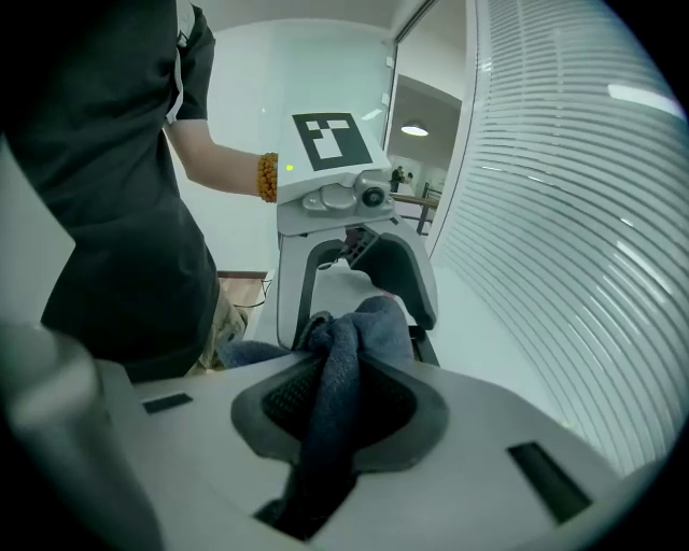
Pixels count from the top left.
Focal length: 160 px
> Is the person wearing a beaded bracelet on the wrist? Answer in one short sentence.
Yes, the person is wearing a beaded bracelet.
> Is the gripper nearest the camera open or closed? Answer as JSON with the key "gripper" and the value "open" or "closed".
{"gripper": "closed"}
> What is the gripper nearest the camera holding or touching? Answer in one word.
Cloth
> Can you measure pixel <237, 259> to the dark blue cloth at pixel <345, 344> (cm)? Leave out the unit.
206.0
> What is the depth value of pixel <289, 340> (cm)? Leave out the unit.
9.5
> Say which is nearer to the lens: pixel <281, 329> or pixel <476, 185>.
pixel <281, 329>
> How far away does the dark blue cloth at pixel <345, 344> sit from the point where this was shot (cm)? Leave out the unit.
9.8
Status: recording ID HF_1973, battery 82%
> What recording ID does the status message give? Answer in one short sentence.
The recording ID is HF_1973.
